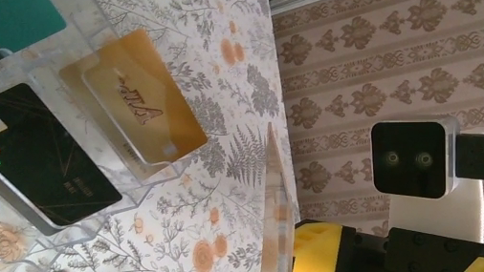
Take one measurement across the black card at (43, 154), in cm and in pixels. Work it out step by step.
Real span ≈ 4.3 cm
Edges: (10, 182), (69, 133)
Span in the image = sqrt((69 - 10)^2 + (182 - 133)^2) = 77 px
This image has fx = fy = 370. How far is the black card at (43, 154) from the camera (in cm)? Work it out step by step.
Distance = focal length * real span / span in the image = 370 * 4.3 / 77 = 20.7 cm
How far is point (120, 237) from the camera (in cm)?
31.9
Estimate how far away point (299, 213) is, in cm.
76.2
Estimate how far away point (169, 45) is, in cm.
42.4
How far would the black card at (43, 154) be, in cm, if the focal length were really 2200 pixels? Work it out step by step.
Distance = focal length * real span / span in the image = 2200 * 4.3 / 77 = 122.9 cm
